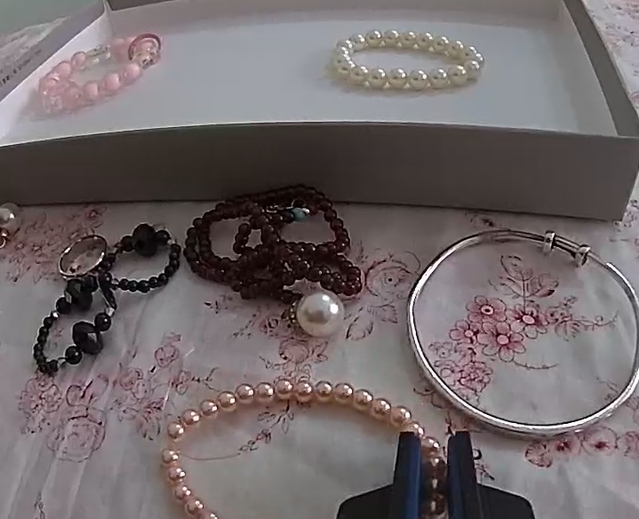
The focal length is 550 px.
Distance from camera to the surface at (433, 300) minus distance to the surface at (619, 344): what is it?
=> 21 mm
Distance from camera to the surface at (180, 322) minus distance to the surface at (89, 498): what is it?
[A] 38 mm
[B] 78 mm
[C] 18 mm
=> A
Distance from camera to the surface at (531, 90) minus distance to the surface at (437, 187): what is it?
[A] 15 mm
[B] 38 mm
[C] 24 mm
[D] 60 mm
=> D
